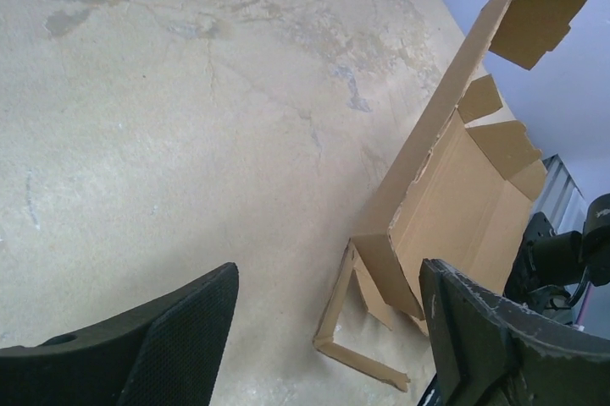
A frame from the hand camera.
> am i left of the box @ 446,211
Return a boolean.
True
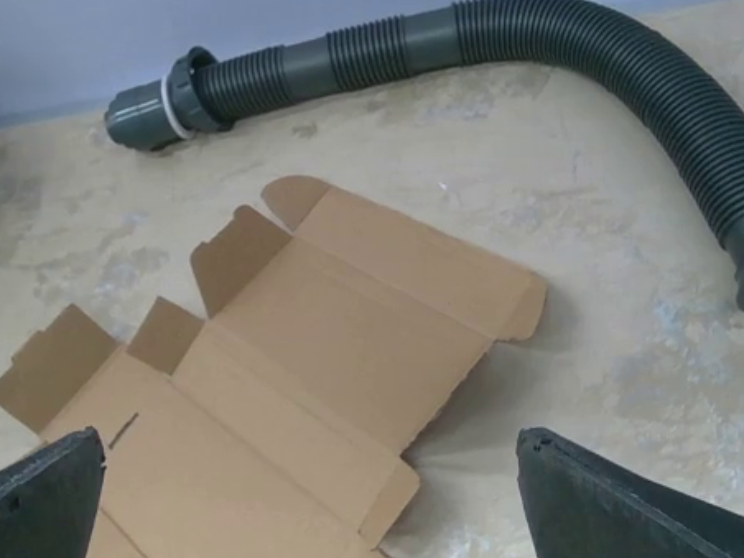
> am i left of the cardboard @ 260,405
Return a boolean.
False
